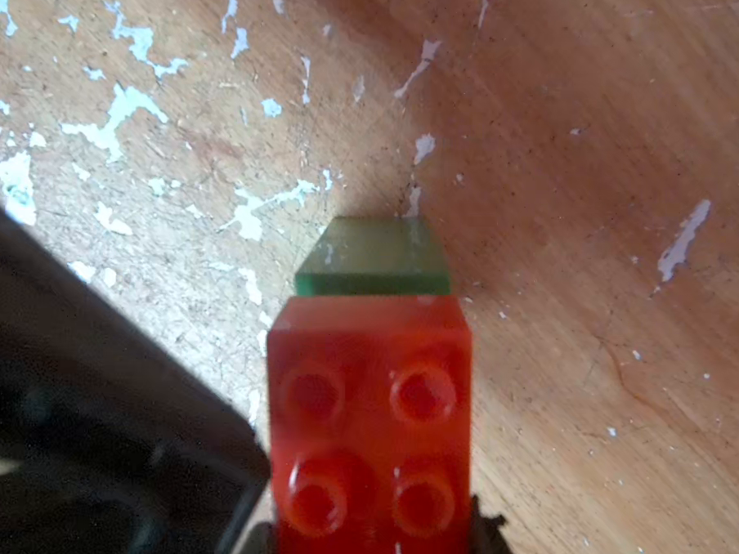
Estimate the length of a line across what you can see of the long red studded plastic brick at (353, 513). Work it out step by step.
Physical size: about 2.9 cm
Edge pixels: (278, 513), (469, 513)
Size in the image = 469 - 278 = 191 px
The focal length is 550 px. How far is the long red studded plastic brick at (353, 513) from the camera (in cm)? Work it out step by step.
Distance = focal length * physical size / size in the image = 550 * 2.9 / 191 = 8.4 cm
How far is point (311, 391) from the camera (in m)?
0.082
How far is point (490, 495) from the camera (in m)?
0.196
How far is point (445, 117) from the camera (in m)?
0.177
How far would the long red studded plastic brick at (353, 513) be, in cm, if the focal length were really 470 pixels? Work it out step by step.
Distance = focal length * physical size / size in the image = 470 * 2.9 / 191 = 7.1 cm
